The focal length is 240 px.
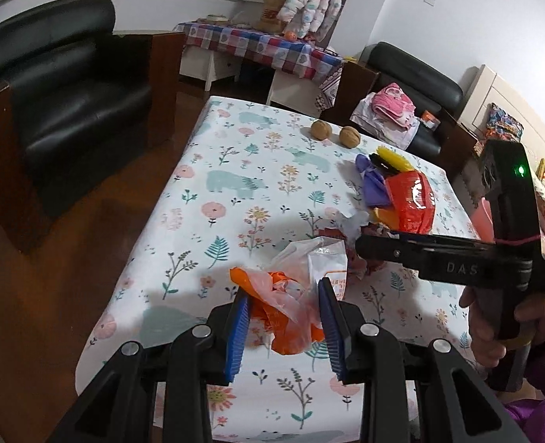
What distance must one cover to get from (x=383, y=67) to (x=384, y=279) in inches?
71.75

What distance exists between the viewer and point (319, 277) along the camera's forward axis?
122 millimetres

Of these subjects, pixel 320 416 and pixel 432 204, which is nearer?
pixel 320 416

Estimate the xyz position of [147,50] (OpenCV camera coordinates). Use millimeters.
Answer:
(-471, -627, 644)

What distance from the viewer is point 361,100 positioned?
1202mm

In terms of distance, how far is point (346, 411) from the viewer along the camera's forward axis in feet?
0.384

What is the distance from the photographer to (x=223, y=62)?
62.23 inches

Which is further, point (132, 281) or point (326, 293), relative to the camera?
point (132, 281)

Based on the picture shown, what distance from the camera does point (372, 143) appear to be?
42.2 centimetres

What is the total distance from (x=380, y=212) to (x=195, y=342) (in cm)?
25.0

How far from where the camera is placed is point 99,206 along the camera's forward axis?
0.747m

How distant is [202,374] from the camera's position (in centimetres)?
6.0

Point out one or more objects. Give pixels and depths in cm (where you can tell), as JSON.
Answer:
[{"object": "pink bin", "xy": [482, 218], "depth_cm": 33.9}, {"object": "black armchair", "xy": [71, 103]}]

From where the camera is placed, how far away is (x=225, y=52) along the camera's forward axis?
136.6cm

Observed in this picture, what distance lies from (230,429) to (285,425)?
0.107 feet

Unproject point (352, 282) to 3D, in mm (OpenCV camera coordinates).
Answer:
(73, 56, 208)

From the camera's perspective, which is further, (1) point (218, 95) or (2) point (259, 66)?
(2) point (259, 66)

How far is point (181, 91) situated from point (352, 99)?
124.4cm
